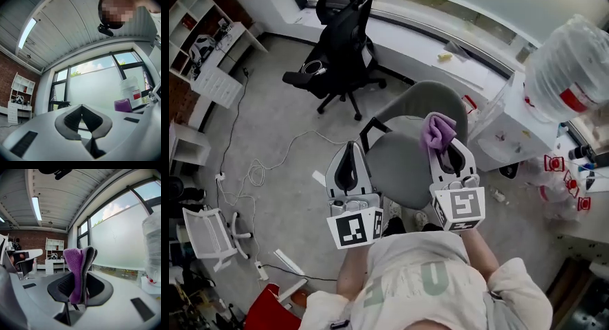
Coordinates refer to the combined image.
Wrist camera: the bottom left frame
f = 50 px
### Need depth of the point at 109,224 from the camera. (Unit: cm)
~97.1 cm

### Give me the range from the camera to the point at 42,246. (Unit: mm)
~2429 mm

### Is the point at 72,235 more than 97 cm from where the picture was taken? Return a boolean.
true

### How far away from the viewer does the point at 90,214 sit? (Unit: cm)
~157.7 cm

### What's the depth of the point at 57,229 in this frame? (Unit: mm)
~2620 mm

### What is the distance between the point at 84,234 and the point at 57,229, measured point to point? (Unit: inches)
~71.3 in

